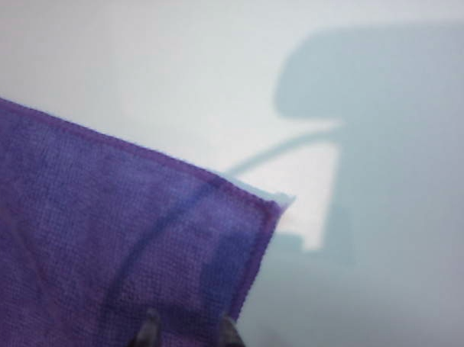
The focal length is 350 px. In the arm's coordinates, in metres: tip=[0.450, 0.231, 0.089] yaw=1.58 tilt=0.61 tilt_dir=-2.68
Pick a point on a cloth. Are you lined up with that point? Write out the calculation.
Cloth: at (101, 229)
Spot straight below the gripper: (228, 281)
Error right in the image ≈ -0.052 m
Error up in the image ≈ 0.016 m
Image right, in the arm's axes = (cos(yaw), sin(yaw)) = (cos(1.58), sin(1.58)) = (-0.009, 1.000)
Image up, in the arm's axes = (-sin(yaw), cos(yaw)) = (-1.000, -0.009)
Move = error right * image right + error up * image up = -0.052 * (-0.009, 1.000) + 0.016 * (-1.000, -0.009) = (-0.016, -0.052) m
Goal = tip + move = (0.450, 0.231) + (-0.016, -0.052) = (0.434, 0.179) m
Length of the move = sqrt((-0.016)^2 + (-0.052)^2) = 0.054 m
Lined up (within 0.02 m)? 0.054 >= 0.02, so no
